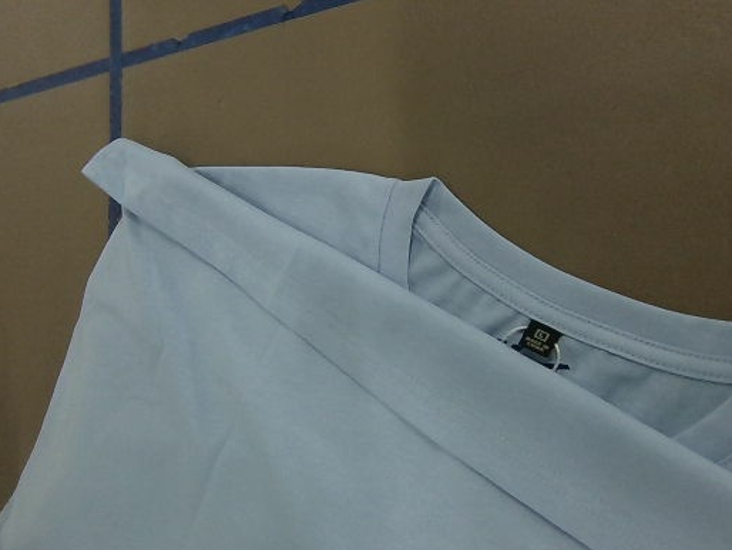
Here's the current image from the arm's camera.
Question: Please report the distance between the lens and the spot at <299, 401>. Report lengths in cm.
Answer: 34.0 cm.

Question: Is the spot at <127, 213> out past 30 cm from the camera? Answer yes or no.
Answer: Yes.

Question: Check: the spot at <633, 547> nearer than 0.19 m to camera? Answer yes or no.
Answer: No.

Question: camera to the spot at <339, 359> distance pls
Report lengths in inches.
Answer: 13.1 in.

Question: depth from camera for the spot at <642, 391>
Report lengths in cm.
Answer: 27.5 cm.

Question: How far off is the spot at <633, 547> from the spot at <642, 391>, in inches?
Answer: 2.5 in.

